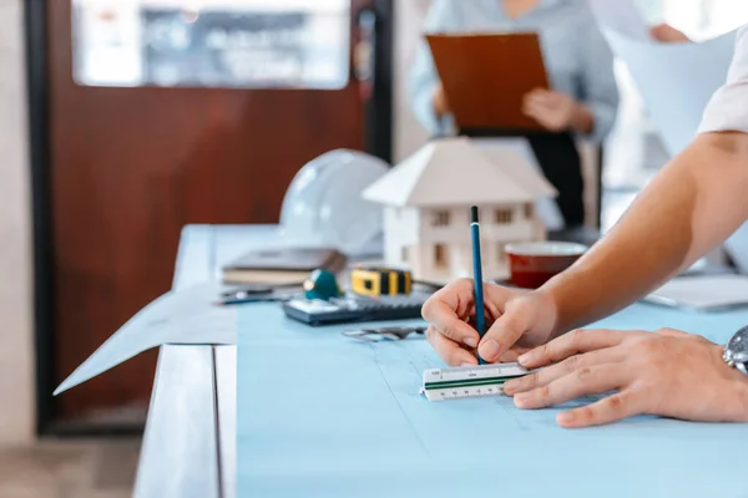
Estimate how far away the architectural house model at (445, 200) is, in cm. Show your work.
Opposite edges: (362, 192), (554, 192)
Actual span parallel to the image plane ≈ 29.6 cm
Span in pixels = 554 - 362 = 192 px
Focal length ≈ 920 px
Depth = focal length * actual span / span in pixels = 920 * 29.6 / 192 = 141.8 cm
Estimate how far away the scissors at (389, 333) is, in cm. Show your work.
Opposite edges: (344, 335), (425, 330)
Actual span parallel to the image plane ≈ 9.5 cm
Span in pixels = sqrt((425 - 344)^2 + (335 - 330)^2) = 81 px
Depth = focal length * actual span / span in pixels = 920 * 9.5 / 81 = 107.9 cm
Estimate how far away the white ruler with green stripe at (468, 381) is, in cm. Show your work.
Opposite edges: (422, 381), (530, 372)
Actual span parallel to the image plane ≈ 9.5 cm
Span in pixels = sqrt((530 - 422)^2 + (381 - 372)^2) = 108 px
Depth = focal length * actual span / span in pixels = 920 * 9.5 / 108 = 80.9 cm
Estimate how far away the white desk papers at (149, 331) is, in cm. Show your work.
Opposite edges: (54, 391), (236, 338)
Actual span parallel to the image plane ≈ 22.6 cm
Span in pixels = sqrt((236 - 54)^2 + (391 - 338)^2) = 190 px
Depth = focal length * actual span / span in pixels = 920 * 22.6 / 190 = 109.4 cm
